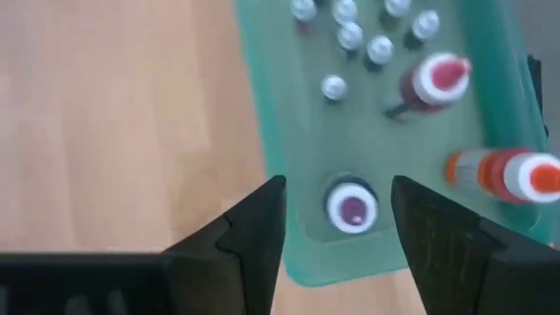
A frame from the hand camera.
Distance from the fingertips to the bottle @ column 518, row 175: 12.4 centimetres.
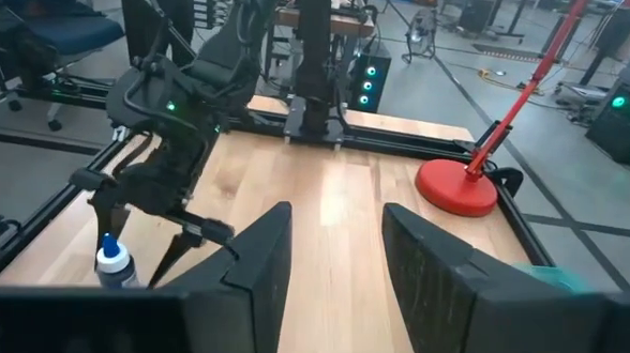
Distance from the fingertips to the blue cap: 32.5 centimetres.
